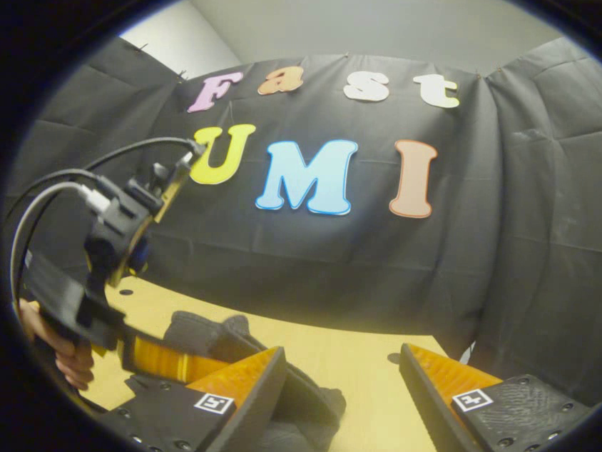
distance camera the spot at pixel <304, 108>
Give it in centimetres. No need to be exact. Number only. 94
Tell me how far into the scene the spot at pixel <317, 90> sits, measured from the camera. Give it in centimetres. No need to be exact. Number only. 95
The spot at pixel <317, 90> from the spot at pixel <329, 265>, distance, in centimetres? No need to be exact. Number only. 91
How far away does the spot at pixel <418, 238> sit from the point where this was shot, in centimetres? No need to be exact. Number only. 73
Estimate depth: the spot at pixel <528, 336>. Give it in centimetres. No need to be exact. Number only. 34
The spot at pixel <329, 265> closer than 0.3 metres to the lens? No.
